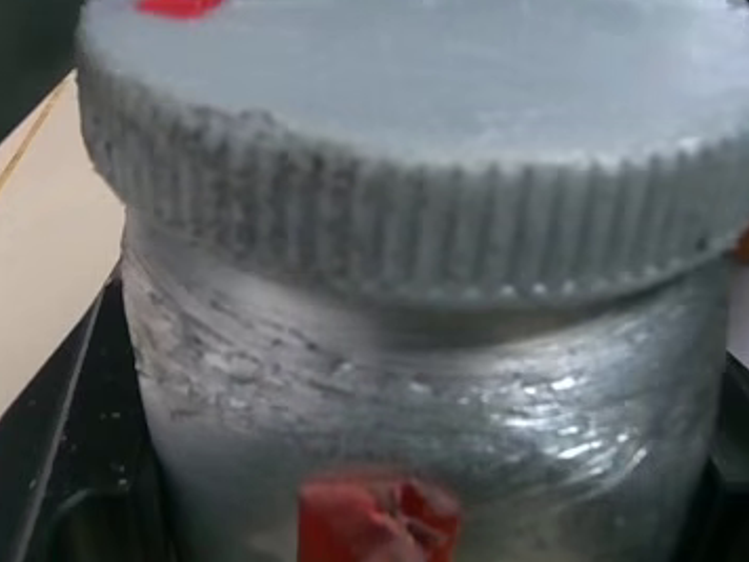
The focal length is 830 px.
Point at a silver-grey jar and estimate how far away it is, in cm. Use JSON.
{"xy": [514, 342], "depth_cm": 5.2}
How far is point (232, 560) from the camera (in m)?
0.063
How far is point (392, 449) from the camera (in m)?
0.054
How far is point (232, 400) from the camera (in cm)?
5.6
